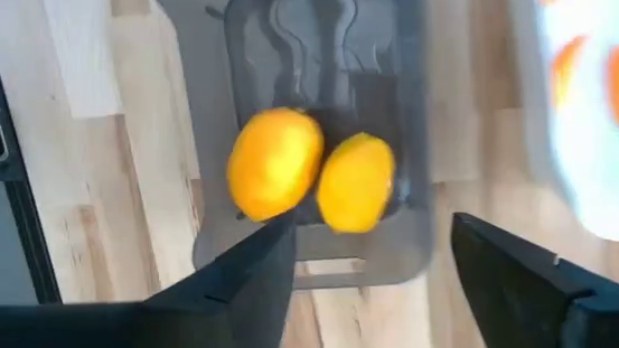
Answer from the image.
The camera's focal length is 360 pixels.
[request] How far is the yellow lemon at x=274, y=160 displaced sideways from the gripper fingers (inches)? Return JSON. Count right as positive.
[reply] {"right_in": -2.1}
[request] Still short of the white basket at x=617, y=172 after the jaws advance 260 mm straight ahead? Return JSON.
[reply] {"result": false}
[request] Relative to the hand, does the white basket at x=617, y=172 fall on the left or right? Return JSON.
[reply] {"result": "right"}
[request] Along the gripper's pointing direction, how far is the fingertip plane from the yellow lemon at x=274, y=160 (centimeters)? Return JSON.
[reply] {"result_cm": 11.1}
